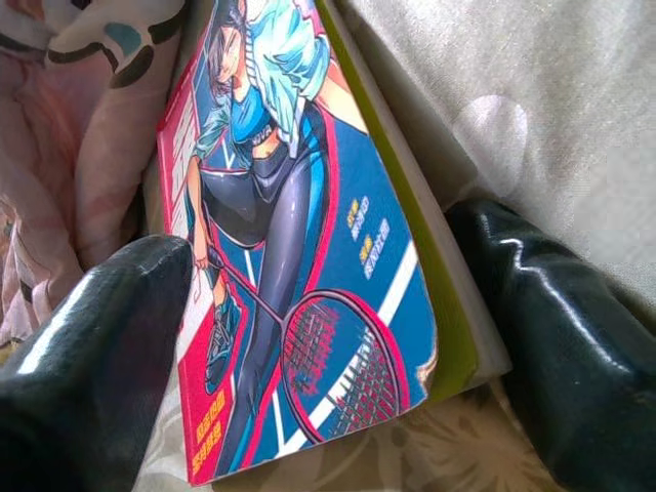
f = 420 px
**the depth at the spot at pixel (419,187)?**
roughly 8.5 cm

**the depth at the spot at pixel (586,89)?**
roughly 7.6 cm

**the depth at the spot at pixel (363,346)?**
roughly 8.3 cm

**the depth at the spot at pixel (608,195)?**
roughly 7.3 cm

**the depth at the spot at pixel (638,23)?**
roughly 6.9 cm

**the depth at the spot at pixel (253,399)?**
roughly 12.5 cm

